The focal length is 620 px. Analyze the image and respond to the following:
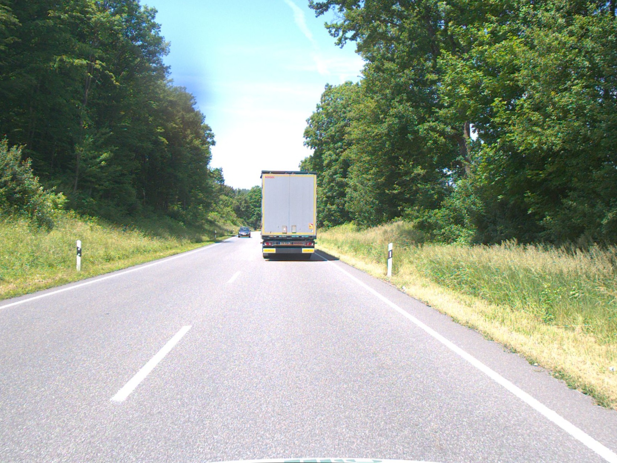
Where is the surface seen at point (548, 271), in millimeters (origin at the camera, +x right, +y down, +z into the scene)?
(4609, 722, 12003)

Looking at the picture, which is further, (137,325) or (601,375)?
(137,325)

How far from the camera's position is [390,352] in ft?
25.6

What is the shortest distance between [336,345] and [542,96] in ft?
30.7

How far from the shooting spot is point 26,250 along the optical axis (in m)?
22.9

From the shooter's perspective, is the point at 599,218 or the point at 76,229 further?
the point at 76,229

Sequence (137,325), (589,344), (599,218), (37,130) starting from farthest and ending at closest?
(37,130)
(599,218)
(137,325)
(589,344)

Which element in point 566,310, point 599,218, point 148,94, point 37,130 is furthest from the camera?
point 148,94

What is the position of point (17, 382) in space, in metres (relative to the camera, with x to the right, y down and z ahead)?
(-2.87, 1.41, 6.11)

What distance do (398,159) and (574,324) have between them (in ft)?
139

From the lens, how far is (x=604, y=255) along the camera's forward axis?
12647mm

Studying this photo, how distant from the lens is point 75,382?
614cm

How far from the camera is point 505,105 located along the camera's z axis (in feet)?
64.1

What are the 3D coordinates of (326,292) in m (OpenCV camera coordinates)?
(0.43, 1.39, 15.00)

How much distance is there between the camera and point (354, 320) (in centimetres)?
1056

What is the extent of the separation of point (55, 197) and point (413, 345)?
3340 cm

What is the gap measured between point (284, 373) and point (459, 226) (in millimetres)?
20802

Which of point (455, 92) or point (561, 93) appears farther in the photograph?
point (455, 92)

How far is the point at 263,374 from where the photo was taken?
6.52 metres

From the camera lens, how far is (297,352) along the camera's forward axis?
7743 millimetres

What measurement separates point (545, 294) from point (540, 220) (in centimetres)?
527

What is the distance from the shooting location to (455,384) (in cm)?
614

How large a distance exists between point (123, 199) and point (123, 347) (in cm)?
5332
